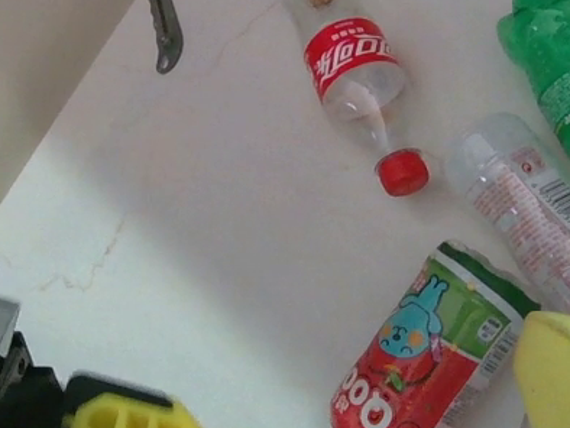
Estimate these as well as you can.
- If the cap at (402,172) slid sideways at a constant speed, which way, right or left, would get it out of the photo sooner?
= right
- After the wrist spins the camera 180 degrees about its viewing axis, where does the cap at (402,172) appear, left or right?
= left
